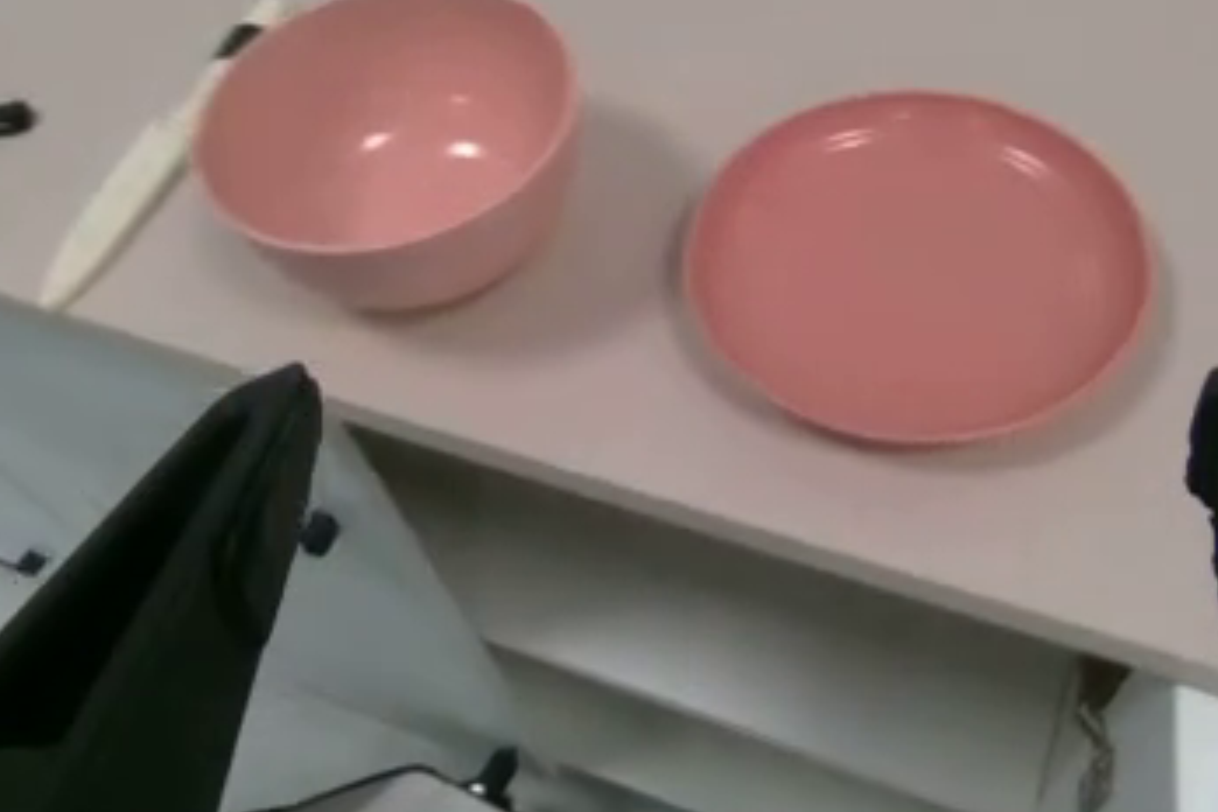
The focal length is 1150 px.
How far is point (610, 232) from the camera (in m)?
0.435
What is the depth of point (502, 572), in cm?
76.8
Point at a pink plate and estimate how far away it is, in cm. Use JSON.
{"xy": [918, 267], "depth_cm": 41.5}
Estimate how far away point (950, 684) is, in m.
0.676
